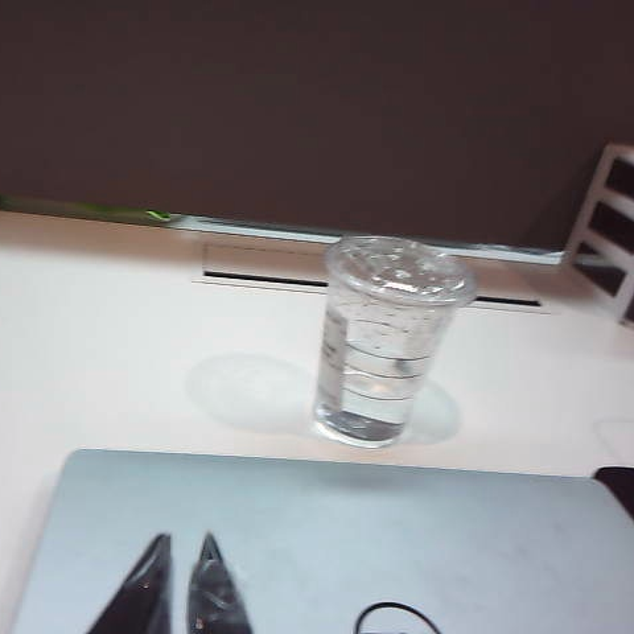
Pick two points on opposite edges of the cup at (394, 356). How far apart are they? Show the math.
True span ≈ 13.6 cm
Edges: (388, 444), (402, 240)
Apparent span = √((402 − 388)² + (444 − 240)²) = 204 px
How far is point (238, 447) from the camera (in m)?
0.385
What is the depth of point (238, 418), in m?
0.412
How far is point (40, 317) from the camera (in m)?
0.498
